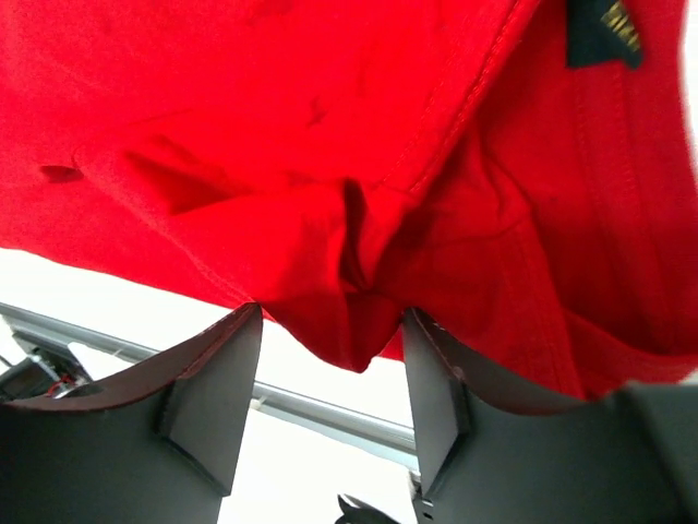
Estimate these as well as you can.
Input: I want to know how far the collar label at pixel (602, 31) is from the camera. Tell me briefly.
Output: Depth: 8.9 centimeters.
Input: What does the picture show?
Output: A close-up of red fabric with a dark label, bunched between two dark gripper jaws above a white surface with a metal rail.
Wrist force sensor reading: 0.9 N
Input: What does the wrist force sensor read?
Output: 0.9 N
Input: What distance is there between the collar label at pixel (602, 31) and point (498, 314)? Tell me briefly.
Output: My estimate is 8.2 centimeters.
Input: depth from camera for point (22, 92)
Tell me briefly.
Output: Looks like 20.9 centimeters.
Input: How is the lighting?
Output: It is bright, with the white background looking washed out.
